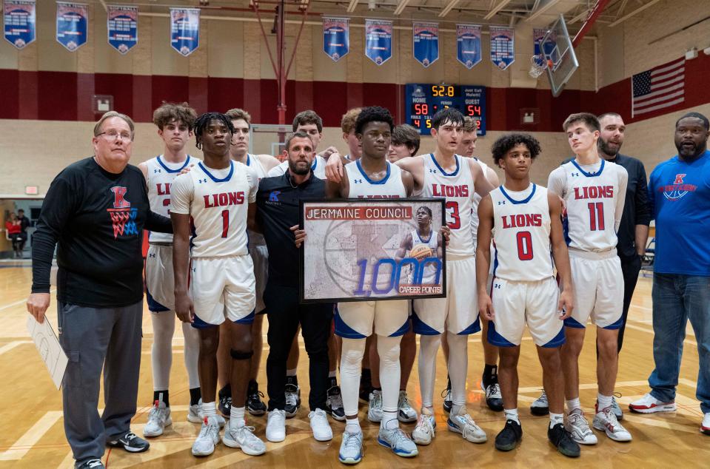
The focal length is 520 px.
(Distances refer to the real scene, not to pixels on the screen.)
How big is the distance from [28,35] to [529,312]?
13618 millimetres

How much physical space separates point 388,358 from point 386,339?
0.43 feet

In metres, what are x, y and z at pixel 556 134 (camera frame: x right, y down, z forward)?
(6.62, -3.30, 17.02)

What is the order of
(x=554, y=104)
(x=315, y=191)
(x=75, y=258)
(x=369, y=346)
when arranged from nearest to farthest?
(x=75, y=258), (x=315, y=191), (x=369, y=346), (x=554, y=104)

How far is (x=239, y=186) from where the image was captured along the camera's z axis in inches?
140

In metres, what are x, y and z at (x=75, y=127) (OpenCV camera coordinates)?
(-8.06, -3.09, 14.95)

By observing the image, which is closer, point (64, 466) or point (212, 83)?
point (64, 466)

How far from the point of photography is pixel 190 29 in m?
12.9

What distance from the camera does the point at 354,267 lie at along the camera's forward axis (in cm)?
317

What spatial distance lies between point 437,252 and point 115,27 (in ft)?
41.1

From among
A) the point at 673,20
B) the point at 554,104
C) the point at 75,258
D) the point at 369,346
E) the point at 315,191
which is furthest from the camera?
the point at 554,104

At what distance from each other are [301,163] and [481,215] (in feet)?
4.24

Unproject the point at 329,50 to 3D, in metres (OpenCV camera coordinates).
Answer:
(-0.66, -4.72, 13.27)

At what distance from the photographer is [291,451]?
11.2 ft

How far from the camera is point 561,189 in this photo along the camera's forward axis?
3.81 metres

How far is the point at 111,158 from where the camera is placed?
3117mm

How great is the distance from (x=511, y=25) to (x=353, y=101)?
5.25 meters

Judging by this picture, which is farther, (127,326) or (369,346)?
(369,346)

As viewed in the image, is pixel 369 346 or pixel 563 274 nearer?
pixel 563 274

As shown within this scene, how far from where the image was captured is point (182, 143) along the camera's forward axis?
3998 millimetres

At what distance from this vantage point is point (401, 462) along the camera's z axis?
10.6 ft

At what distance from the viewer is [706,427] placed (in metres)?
3.63

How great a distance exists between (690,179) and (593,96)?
1495cm
